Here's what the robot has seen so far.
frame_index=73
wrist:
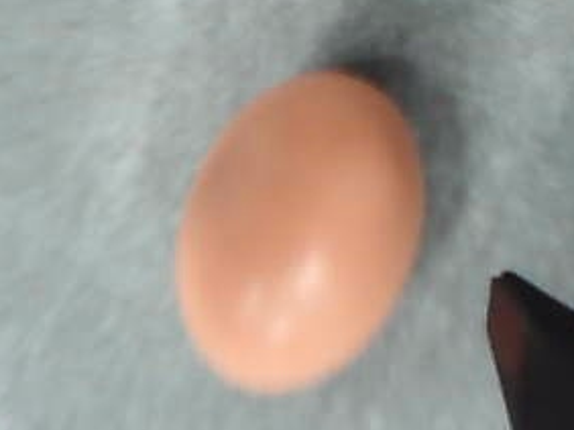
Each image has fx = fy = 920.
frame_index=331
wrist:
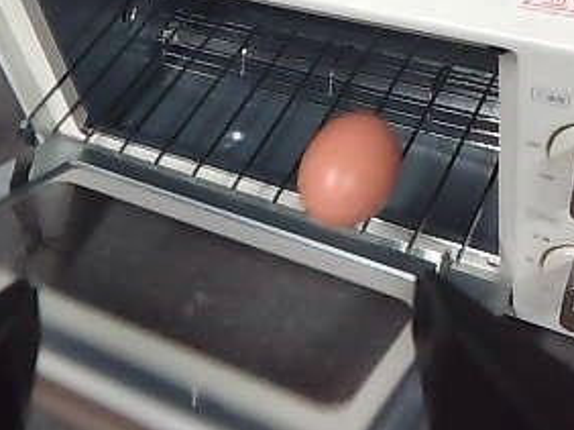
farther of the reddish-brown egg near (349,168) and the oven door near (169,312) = the oven door
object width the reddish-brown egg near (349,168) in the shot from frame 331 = 4 centimetres
